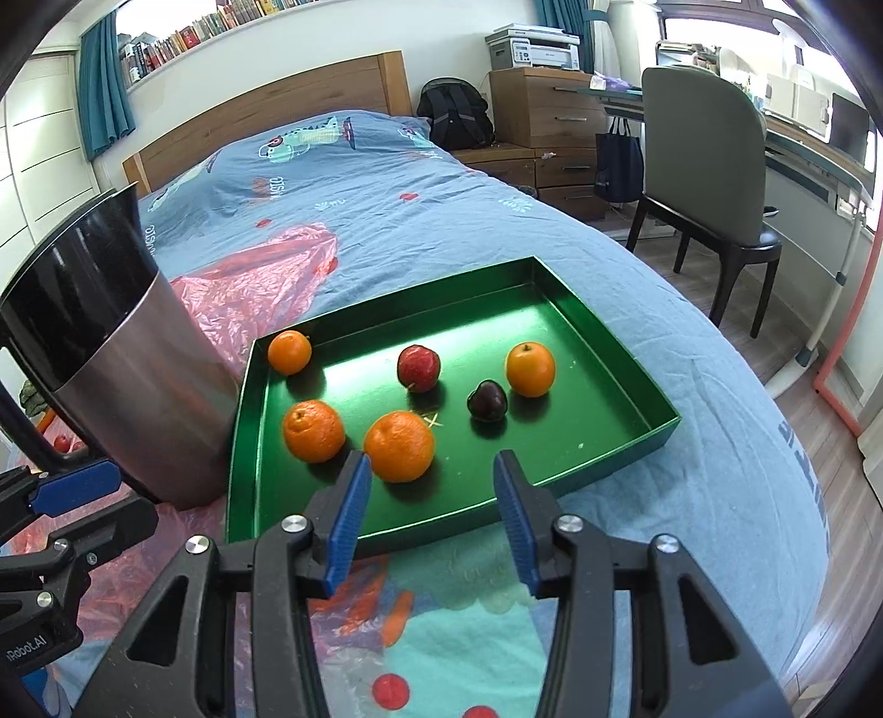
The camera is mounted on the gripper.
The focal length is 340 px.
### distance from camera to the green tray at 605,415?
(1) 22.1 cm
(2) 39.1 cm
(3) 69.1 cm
1

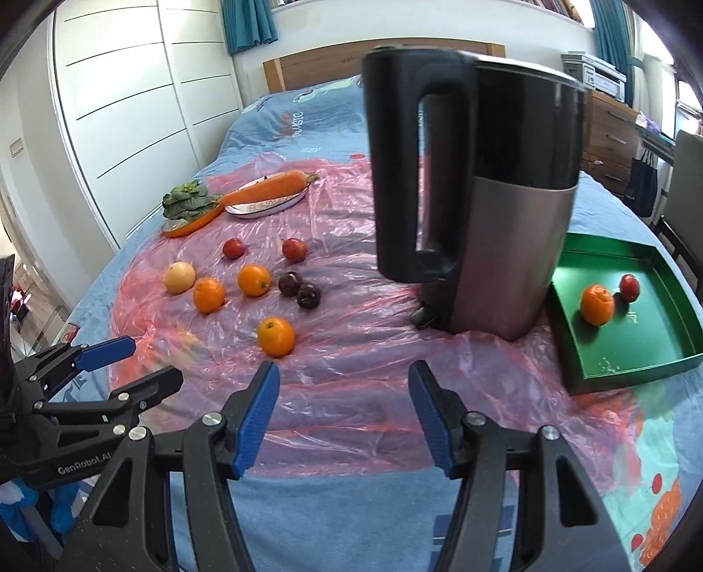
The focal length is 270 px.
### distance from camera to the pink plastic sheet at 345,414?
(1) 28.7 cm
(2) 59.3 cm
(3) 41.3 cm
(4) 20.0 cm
4

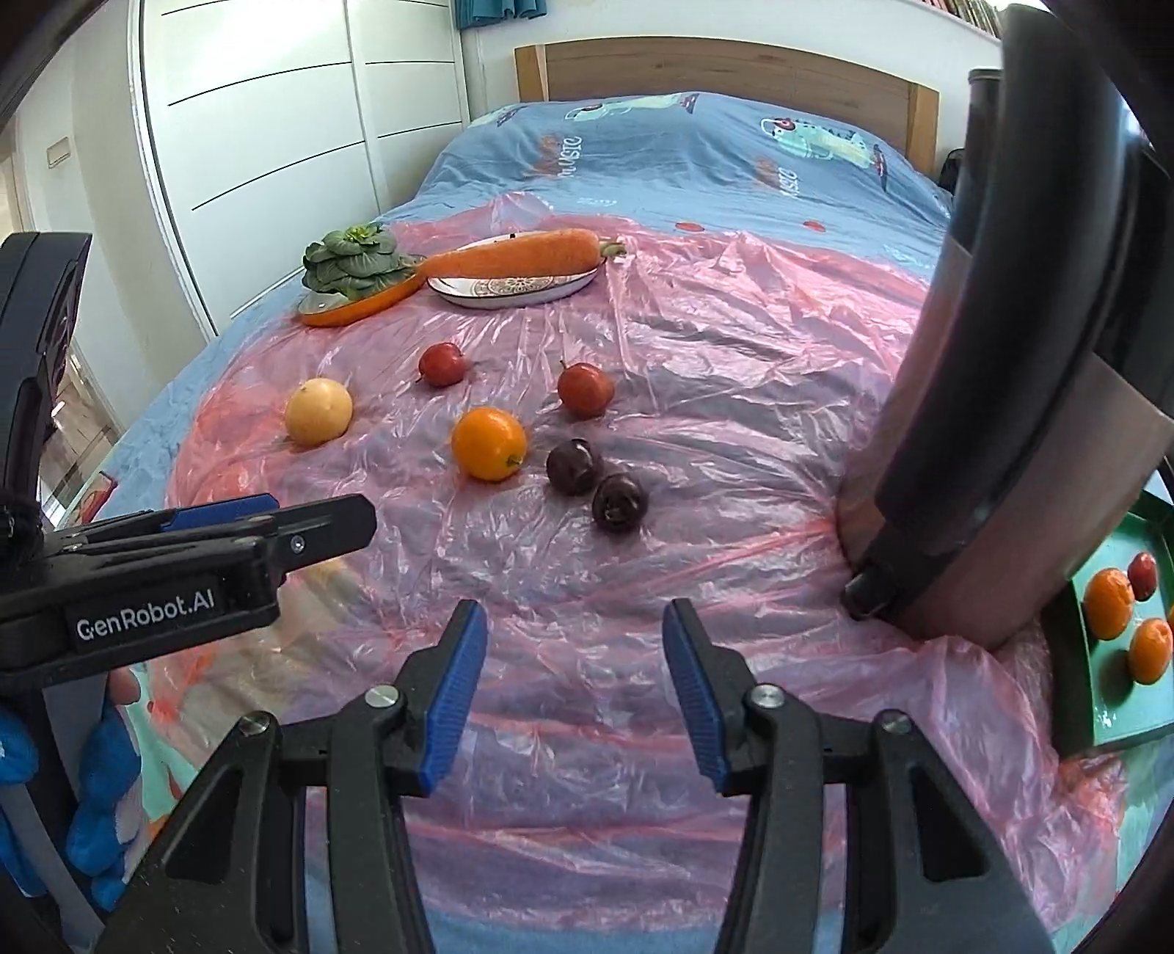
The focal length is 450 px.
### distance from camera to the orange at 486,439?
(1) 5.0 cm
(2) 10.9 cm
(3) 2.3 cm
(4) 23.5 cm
4

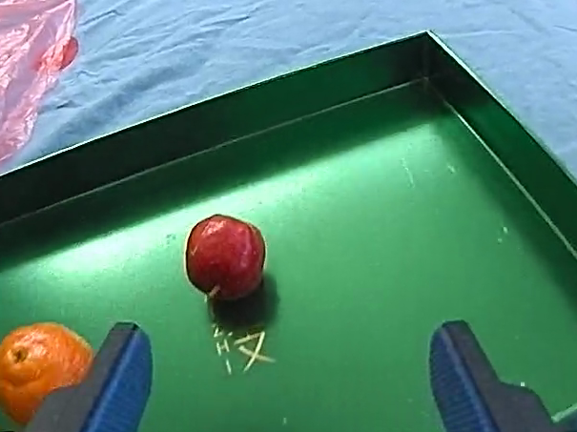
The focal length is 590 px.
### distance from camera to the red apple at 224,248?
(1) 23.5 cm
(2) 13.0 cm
1

